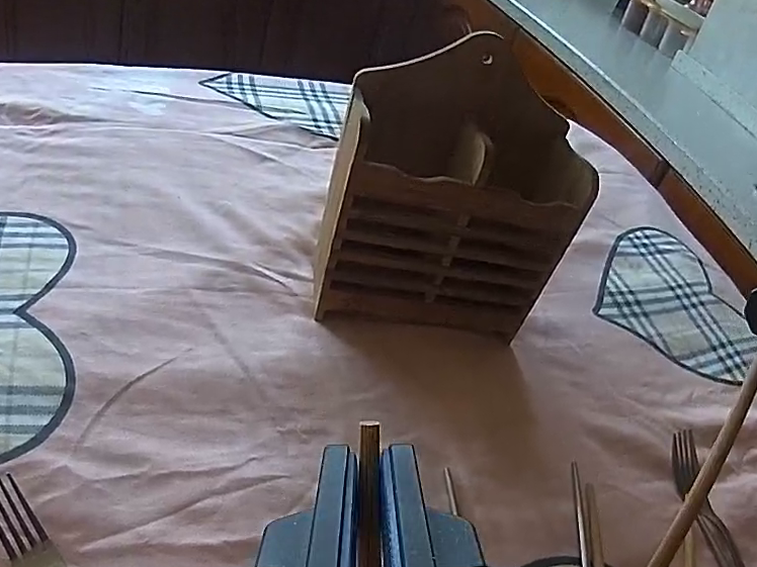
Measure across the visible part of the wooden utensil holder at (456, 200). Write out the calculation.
Real size ≈ 20.0 cm
Edges: (444, 326), (477, 32)
Apparent size = sqrt((477 - 444)^2 + (326 - 32)^2) = 296 px
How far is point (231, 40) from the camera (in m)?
1.584
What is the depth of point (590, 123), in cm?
100.0
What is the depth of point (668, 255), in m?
0.633
